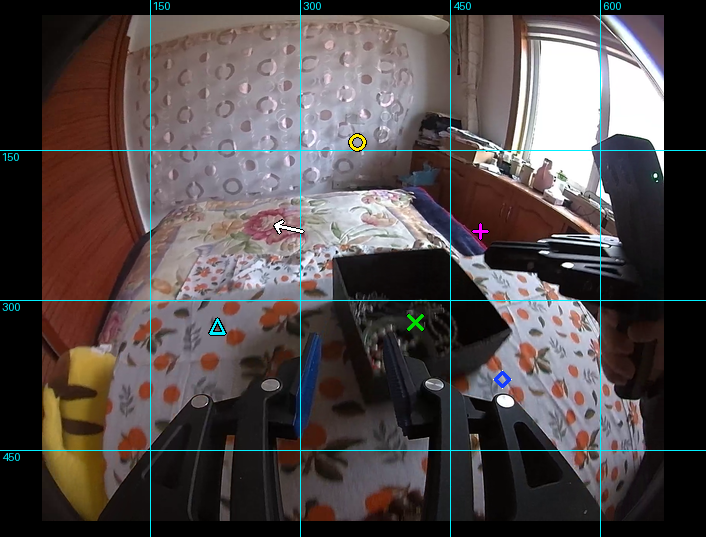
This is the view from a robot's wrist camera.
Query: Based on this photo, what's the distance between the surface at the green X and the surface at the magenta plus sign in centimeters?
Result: about 156 cm
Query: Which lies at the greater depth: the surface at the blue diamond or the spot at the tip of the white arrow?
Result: the spot at the tip of the white arrow
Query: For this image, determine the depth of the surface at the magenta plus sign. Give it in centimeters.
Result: about 148 cm
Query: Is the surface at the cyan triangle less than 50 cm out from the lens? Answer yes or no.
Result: yes
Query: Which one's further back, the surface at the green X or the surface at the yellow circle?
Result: the surface at the yellow circle
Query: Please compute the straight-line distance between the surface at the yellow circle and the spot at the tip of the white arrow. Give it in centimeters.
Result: about 127 cm
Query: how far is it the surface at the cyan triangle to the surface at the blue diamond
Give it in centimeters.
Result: about 30 cm
